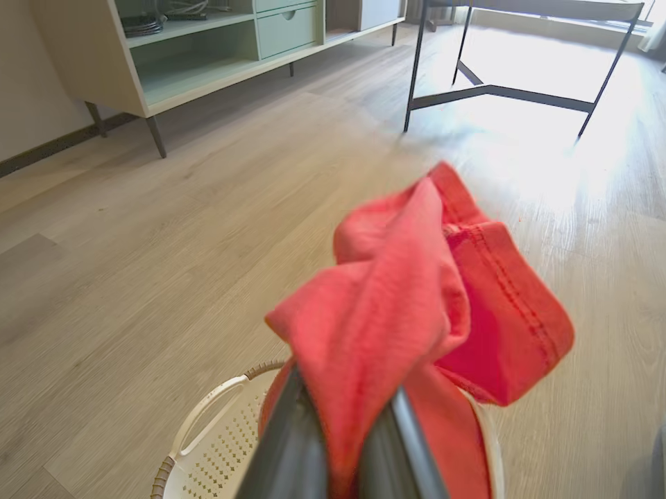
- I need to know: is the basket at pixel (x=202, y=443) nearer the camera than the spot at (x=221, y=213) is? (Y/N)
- Y
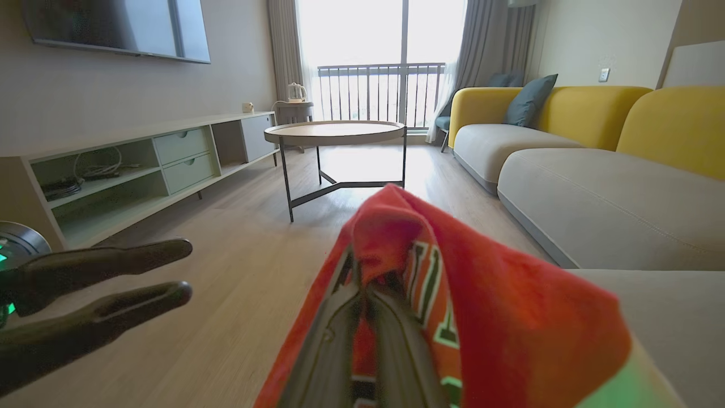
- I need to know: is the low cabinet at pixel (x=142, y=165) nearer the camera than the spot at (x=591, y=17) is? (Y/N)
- Y
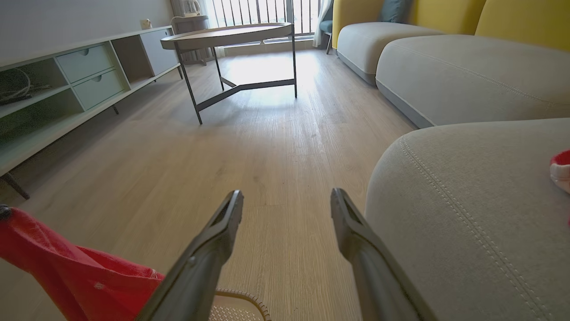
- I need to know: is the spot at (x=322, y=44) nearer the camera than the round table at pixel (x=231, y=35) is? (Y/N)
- N
